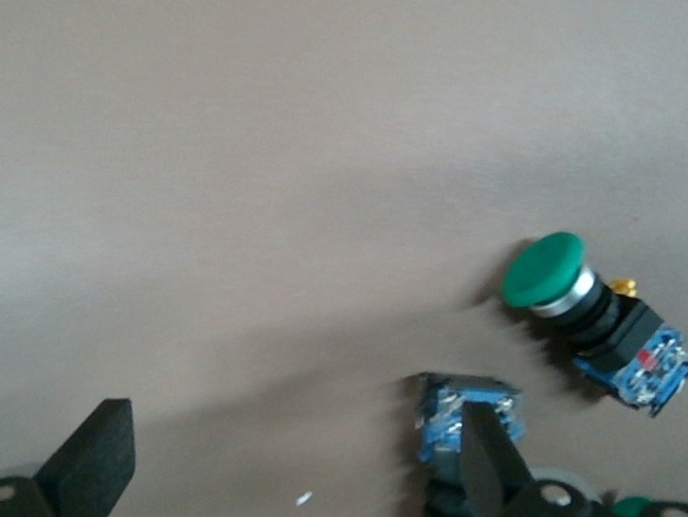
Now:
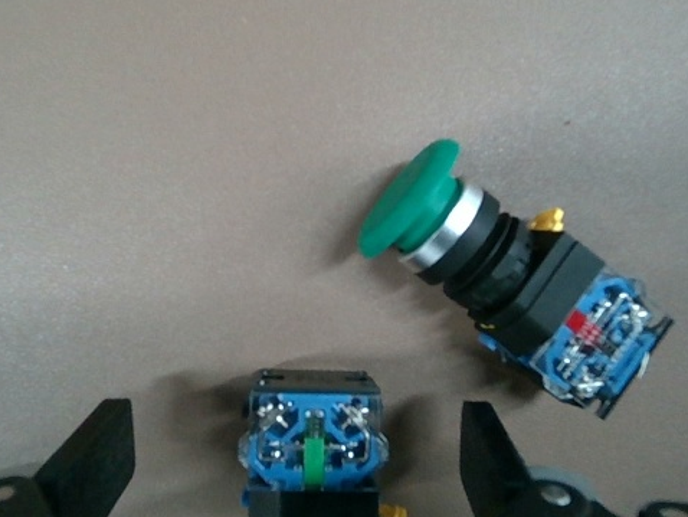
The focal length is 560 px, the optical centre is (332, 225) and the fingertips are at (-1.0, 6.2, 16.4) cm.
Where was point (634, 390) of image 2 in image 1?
[672, 401]
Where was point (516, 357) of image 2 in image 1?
[599, 376]
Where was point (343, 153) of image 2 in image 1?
[484, 233]
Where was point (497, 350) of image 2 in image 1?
[584, 370]
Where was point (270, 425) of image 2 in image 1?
[453, 409]
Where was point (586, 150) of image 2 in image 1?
[646, 238]
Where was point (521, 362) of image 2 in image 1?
[603, 379]
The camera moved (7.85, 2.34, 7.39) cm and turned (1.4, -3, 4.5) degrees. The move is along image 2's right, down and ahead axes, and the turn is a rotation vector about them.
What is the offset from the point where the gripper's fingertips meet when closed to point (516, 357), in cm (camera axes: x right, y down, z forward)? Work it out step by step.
Match in image 1: (599, 376)
Lens distortion: small
With the camera's turn undone = (599, 376) rotated by (-1.4, 3, -4.5) degrees = (650, 372)
Disparity in x = 650 - 516 = 134 px
Pixels from centre = 650 - 332 = 318 px
Depth = (focal length · move right - pixels from centre · move ahead) / disparity = (560 · 7.85 - 318 · 7.39) / 134 = (4396 - 2350.02) / 134 = 2045.98 / 134 = 15.3 cm
Right of the camera = (x - centre x) · depth / focal length = (516 - 332) · 15.3 / 560 = 5.0 cm
Down from the camera = (y - centre y) · depth / focal length = (357 - 225) · 15.3 / 560 = 3.6 cm
Offset = (right, down, depth) - fingertips = (5.0, 3.6, 15.3) - (-1.0, 6.2, 16.4) = (6.0, -2.6, -1.1) cm
Between the fingers? no
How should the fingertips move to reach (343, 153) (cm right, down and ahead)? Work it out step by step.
Match in image 1: (484, 233)
Lens distortion: small
With the camera's turn undone = (484, 233) rotated by (-1.4, 3, -4.5) degrees = (517, 234)
Disparity in x = 517 - 343 = 174 px
Pixels from centre = 517 - 332 = 185 px
Depth = (focal length · move right - pixels from centre · move ahead) / disparity = (560 · 7.85 - 185 · 7.39) / 174 = (4396 - 1367.15) / 174 = 3028.85 / 174 = 17.4 cm
Right of the camera = (x - centre x) · depth / focal length = (343 - 332) · 17.4 / 560 = 0.3 cm
Down from the camera = (y - centre y) · depth / focal length = (153 - 225) · 17.4 / 560 = -2.2 cm
Offset = (right, down, depth) - fingertips = (0.3, -2.2, 17.4) - (-1.0, 6.2, 16.4) = (1.3, -8.4, 1.0) cm
Between the fingers? no
